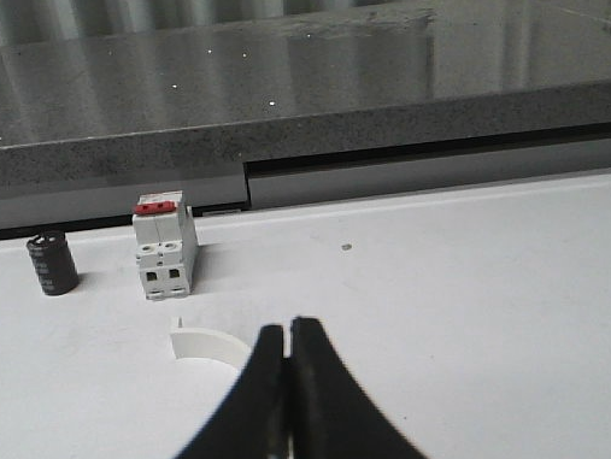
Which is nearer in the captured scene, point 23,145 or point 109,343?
point 109,343

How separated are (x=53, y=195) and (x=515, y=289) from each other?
423mm

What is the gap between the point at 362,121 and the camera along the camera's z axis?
54.1cm

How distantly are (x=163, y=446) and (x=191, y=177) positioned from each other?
0.296 m

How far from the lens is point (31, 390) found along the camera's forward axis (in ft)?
1.283

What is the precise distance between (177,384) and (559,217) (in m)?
0.351

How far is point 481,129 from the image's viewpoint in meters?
0.553

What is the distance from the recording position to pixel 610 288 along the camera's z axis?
1.416 feet

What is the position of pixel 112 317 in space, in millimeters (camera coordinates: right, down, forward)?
(-148, 67, 454)

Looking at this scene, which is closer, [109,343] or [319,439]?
[319,439]

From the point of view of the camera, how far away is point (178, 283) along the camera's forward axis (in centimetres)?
46.6

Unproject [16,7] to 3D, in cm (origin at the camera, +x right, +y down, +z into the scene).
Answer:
(-57.4, -44.0, 115.4)

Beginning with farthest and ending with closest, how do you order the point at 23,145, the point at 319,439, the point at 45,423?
the point at 23,145 → the point at 45,423 → the point at 319,439

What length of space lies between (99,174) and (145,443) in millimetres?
287

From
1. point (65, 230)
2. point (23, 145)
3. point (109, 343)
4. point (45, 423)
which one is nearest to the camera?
point (45, 423)

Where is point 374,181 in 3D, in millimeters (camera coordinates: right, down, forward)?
(69, -48, 593)

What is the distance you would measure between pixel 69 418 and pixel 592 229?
421mm

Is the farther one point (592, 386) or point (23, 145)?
point (23, 145)

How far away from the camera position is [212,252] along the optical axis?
52.6 centimetres

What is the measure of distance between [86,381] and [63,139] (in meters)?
0.245

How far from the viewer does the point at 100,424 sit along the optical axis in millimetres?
359

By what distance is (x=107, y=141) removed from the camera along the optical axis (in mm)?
533

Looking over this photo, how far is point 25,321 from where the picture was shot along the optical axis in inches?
18.17
